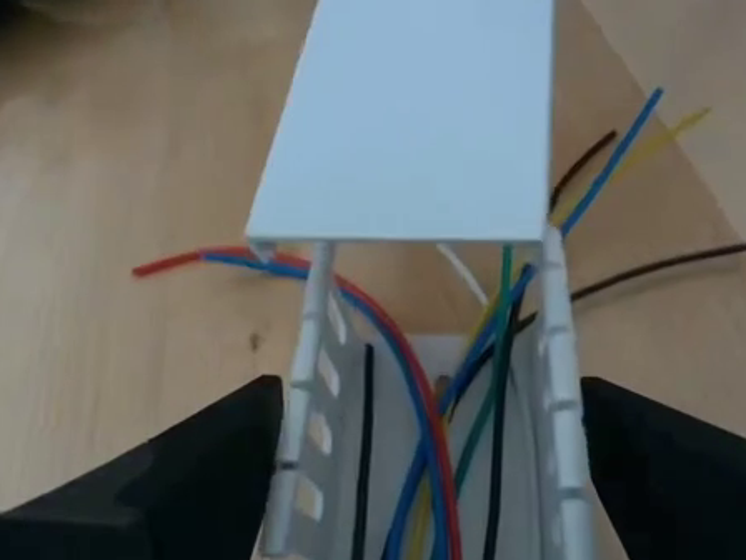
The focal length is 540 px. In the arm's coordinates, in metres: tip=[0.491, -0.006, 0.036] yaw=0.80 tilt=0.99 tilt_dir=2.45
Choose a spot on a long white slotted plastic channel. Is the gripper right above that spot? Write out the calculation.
Long white slotted plastic channel: pixel (425, 352)
Spot straight below the gripper: (442, 444)
Error right in the image ~ -0.003 m
Error up in the image ~ 0.028 m
Image right, in the arm's axes = (cos(yaw), sin(yaw)) = (cos(0.80), sin(0.80)) = (0.697, 0.717)
Image up, in the arm's axes = (-sin(yaw), cos(yaw)) = (-0.717, 0.697)
Move = error right * image right + error up * image up = -0.003 * (0.697, 0.717) + 0.028 * (-0.717, 0.697) = (-0.022, 0.017) m
Target = tip + move = (0.491, -0.006) + (-0.022, 0.017) = (0.469, 0.011) m
Length of the move = sqrt((-0.022)**2 + 0.017**2) = 0.028 m
Lined up (within 0.02 m)? 0.028 >= 0.02, so no
